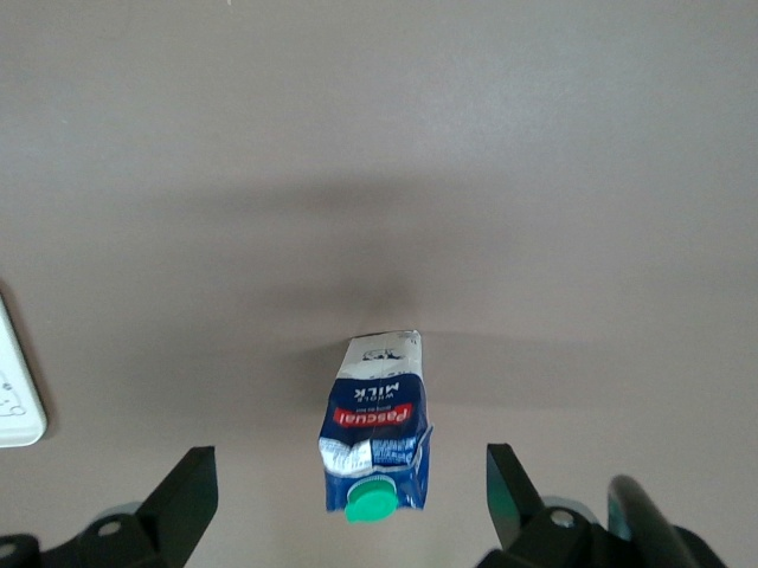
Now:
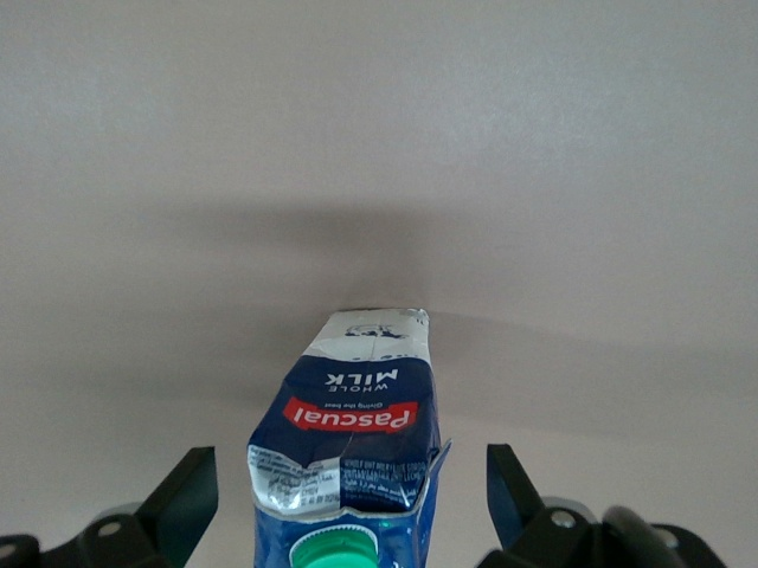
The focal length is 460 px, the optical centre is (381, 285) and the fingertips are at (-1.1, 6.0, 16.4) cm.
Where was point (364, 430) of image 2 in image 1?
[381, 424]
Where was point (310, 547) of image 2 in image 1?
[358, 490]
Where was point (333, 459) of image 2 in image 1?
[365, 441]
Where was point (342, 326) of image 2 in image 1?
[359, 351]
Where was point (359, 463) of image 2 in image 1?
[380, 441]
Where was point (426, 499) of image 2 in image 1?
[422, 460]
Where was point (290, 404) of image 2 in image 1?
[336, 412]
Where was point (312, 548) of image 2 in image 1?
[359, 490]
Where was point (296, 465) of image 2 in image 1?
[346, 446]
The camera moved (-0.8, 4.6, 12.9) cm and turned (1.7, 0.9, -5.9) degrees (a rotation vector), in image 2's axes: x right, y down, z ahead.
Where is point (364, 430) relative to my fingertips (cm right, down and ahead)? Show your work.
In image 1: (381, 424)
Lens distortion: small
Without the rotation = (381, 424) rotated by (-1.7, -0.9, 5.9) degrees = (359, 438)
Shift in y = 438 - 430 = 8 px, too small to triangulate
Depth by eye ~ 17.5 cm
Right of the camera = (x - centre x) * depth / focal length = (364 - 381) * 17.5 / 460 = -0.6 cm
Down from the camera = (y - centre y) * depth / focal length = (430 - 285) * 17.5 / 460 = 5.5 cm
From the fingertips = (right, down, depth) - fingertips = (-0.6, 5.5, 17.5) - (-1.1, 6.0, 16.4) = (0.5, -0.5, 1.1) cm
Is that point where the fingertips would close? maybe
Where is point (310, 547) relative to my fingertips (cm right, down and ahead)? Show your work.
In image 1: (358, 490)
Lens distortion: small
Without the rotation = (358, 490) rotated by (-1.7, -0.9, 5.9) degrees = (328, 503)
Shift in y = 503 - 547 = -44 px
Pixels from centre = 503 - 285 = 218 px
Depth = (focal length * move down - pixels from centre * move ahead) / shift = (460 * 4.6 - 218 * 12.9) / (-44) = (2116 - 2812.2) / (-44) = -696.2 / (-44) = 15.8 cm
Right of the camera = (x - centre x) * depth / focal length = (310 - 381) * 15.8 / 460 = -2.4 cm
Down from the camera = (y - centre y) * depth / focal length = (547 - 285) * 15.8 / 460 = 9.0 cm
From the fingertips = (right, down, depth) - fingertips = (-2.4, 9.0, 15.8) - (-1.1, 6.0, 16.4) = (-1.3, 3.0, -0.6) cm
Is that point where the fingertips would close? no
